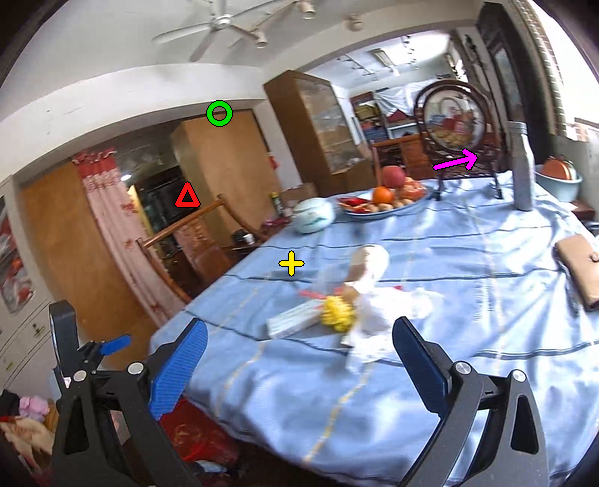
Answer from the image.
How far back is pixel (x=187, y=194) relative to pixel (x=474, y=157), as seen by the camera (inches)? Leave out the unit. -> 130.7
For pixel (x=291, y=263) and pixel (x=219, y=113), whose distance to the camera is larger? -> pixel (x=219, y=113)
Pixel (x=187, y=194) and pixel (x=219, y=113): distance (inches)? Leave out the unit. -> 84.9
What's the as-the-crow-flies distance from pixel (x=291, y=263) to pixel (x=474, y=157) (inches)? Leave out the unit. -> 24.2
